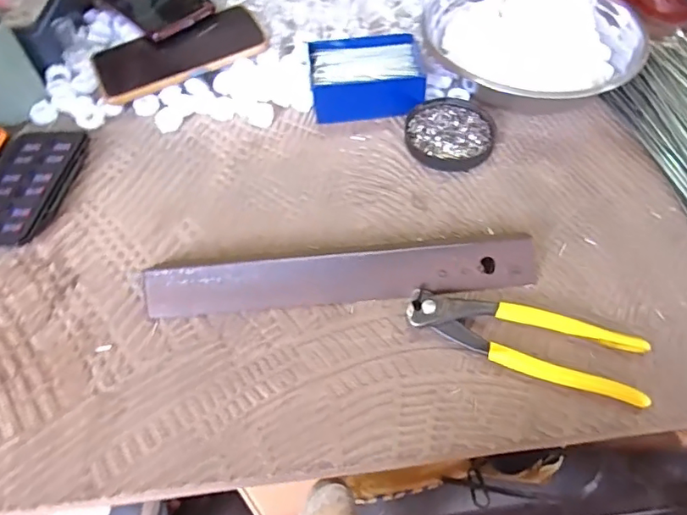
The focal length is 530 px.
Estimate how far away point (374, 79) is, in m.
0.52
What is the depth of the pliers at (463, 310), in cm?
37.0
